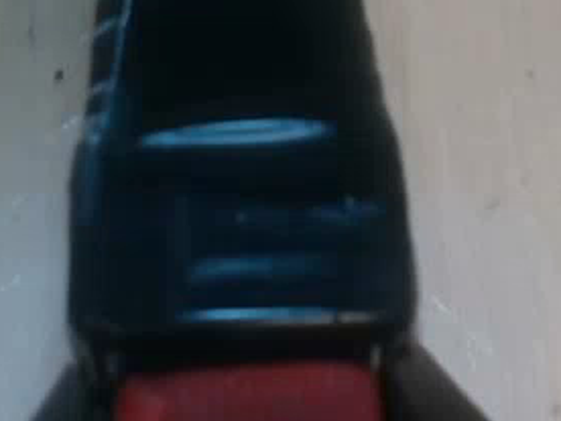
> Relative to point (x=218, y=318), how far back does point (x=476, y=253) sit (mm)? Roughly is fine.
approximately 110 millimetres
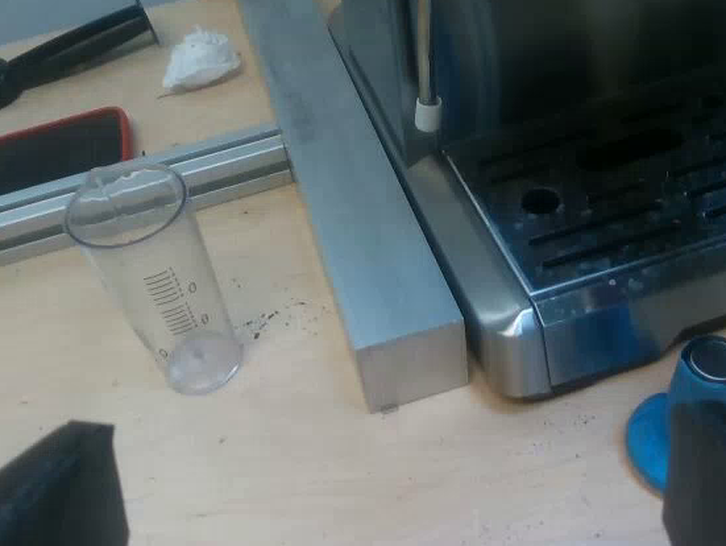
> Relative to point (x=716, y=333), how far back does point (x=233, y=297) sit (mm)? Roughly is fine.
approximately 64 millimetres
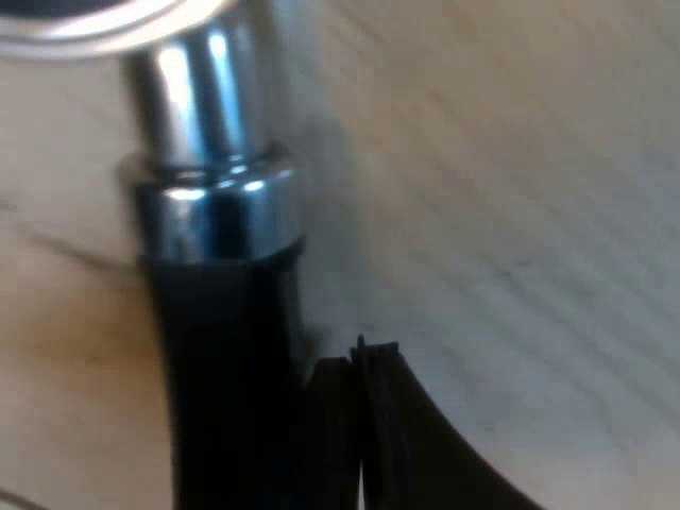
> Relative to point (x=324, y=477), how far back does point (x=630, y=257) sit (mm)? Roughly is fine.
approximately 43 millimetres
